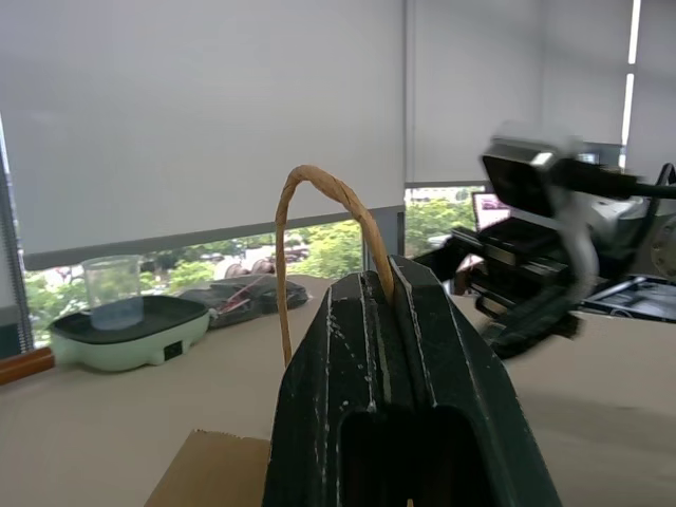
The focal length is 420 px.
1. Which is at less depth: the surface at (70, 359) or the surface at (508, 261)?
Looking at the surface at (70, 359) and the surface at (508, 261), the camera sits closer to the surface at (508, 261).
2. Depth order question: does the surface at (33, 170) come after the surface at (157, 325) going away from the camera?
Yes.
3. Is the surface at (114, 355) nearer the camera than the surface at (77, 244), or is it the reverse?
Comparing the surface at (114, 355) with the surface at (77, 244), the nearer to the camera is the surface at (114, 355).
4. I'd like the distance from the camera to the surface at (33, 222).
Seen from the camera, the surface at (33, 222) lies at a depth of 69.4 cm.
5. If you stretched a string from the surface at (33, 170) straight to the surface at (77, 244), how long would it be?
From the surface at (33, 170) to the surface at (77, 244) it is 14.2 cm.
